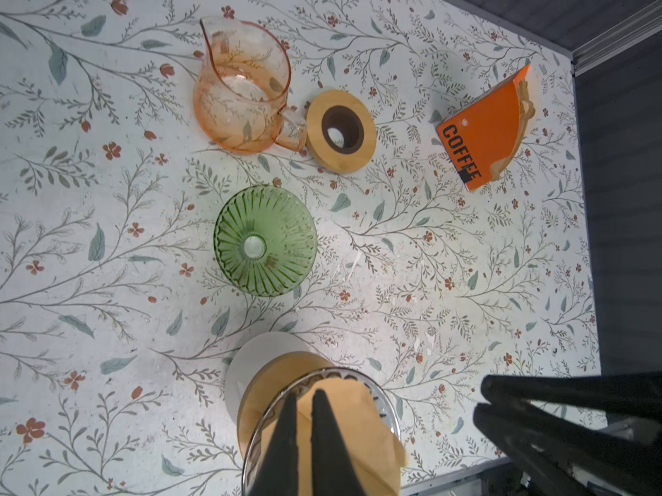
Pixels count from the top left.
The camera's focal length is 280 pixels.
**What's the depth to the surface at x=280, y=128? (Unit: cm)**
About 33.2 centimeters from the camera.

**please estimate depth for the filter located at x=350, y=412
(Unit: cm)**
Its depth is about 18.3 centimeters.

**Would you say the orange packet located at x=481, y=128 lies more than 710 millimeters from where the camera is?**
no

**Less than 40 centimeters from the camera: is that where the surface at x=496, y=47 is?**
no

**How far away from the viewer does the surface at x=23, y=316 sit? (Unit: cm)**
It's roughly 22.3 centimeters from the lens.

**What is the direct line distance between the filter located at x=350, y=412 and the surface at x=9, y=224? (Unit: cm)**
Around 32.9 centimeters, point to point.

